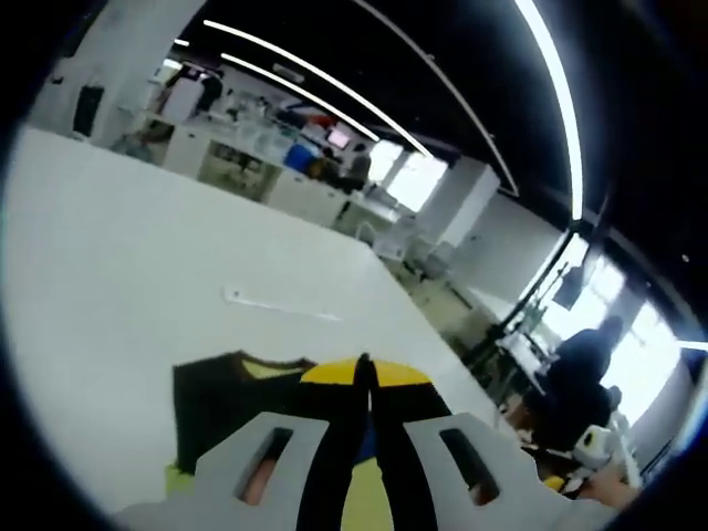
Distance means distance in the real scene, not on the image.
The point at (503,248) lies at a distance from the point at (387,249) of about 331 centimetres.
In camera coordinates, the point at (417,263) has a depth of 368 centimetres.
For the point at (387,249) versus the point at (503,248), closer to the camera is the point at (387,249).
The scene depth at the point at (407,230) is 255 centimetres.
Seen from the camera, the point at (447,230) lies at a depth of 416 centimetres.
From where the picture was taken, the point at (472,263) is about 480 centimetres away.
